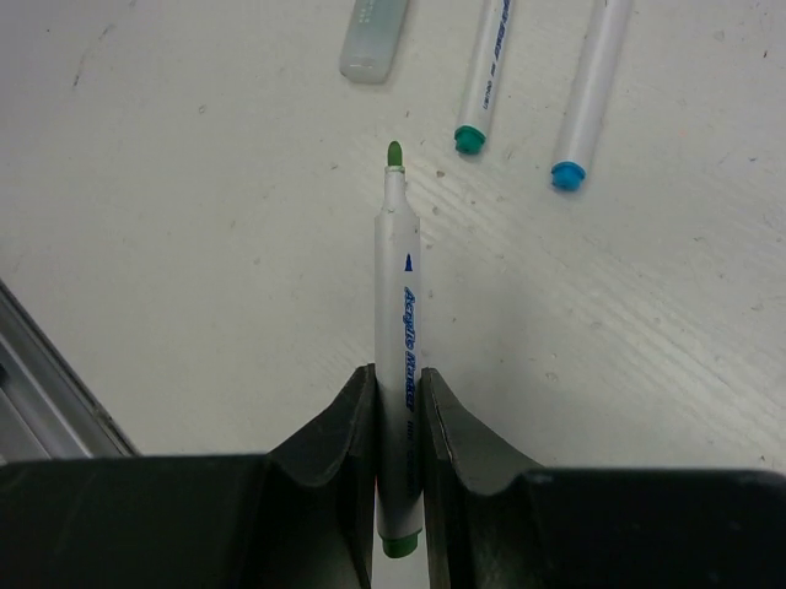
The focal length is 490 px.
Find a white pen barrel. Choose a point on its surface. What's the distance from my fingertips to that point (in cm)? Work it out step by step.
Where the fingertips would meet: pixel (398, 360), depth ~ 14.9 cm
White pen barrel: pixel (582, 123), depth ~ 18.6 cm
Ahead = object depth - fingertip depth = 18.6 - 14.9 = 3.7 cm
Right of the fingertips ~ 7.1 cm
Down from the fingertips ~ -8.7 cm
Distance = sqrt(ahead**2 + right**2 + down**2) = sqrt(3.7**2 + 7.1**2 + (-8.7)**2) = 11.8 cm
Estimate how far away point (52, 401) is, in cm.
24.5
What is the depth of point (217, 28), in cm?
25.3
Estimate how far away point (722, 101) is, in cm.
17.7
